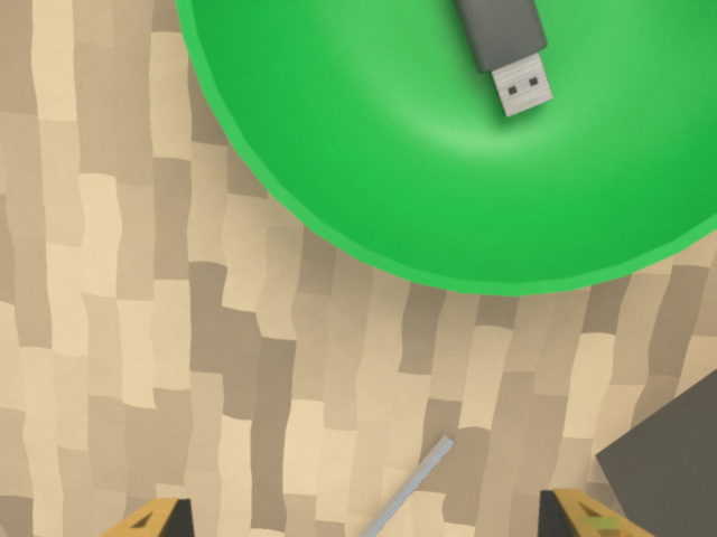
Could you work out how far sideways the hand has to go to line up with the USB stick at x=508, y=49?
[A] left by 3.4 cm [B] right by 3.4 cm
B
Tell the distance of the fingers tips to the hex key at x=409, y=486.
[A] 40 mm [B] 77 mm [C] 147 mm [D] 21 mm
B
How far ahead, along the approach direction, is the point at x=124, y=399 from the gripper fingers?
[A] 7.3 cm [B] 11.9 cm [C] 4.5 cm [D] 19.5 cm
A
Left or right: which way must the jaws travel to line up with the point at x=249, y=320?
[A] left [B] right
A
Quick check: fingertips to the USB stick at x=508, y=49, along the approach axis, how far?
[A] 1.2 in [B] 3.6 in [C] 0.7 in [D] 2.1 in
D
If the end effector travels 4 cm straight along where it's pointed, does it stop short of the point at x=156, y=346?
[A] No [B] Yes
B
